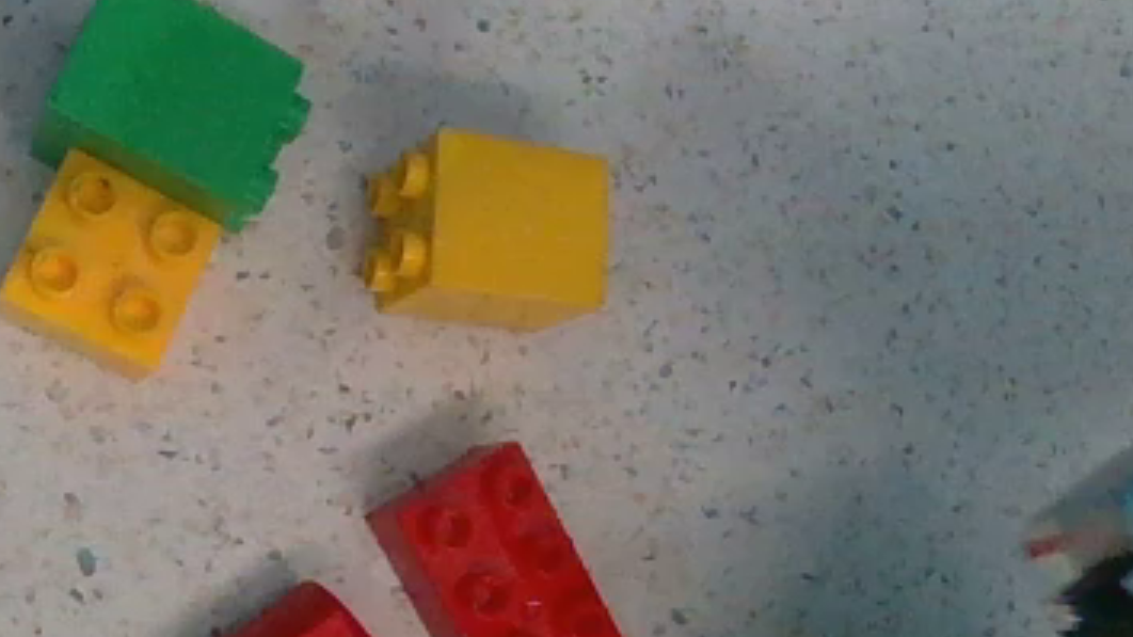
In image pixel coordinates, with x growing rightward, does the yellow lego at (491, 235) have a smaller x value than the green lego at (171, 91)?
no
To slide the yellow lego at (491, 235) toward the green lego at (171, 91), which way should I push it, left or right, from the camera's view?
left
